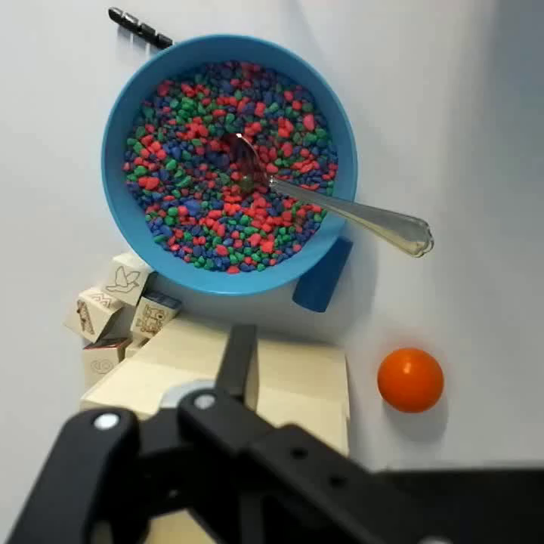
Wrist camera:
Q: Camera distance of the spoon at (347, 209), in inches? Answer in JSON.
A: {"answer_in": 13.9}
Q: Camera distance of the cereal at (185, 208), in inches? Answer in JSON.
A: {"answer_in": 16.3}
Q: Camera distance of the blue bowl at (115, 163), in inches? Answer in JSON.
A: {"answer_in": 15.7}
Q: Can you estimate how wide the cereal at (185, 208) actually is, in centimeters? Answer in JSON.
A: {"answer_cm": 14.8}
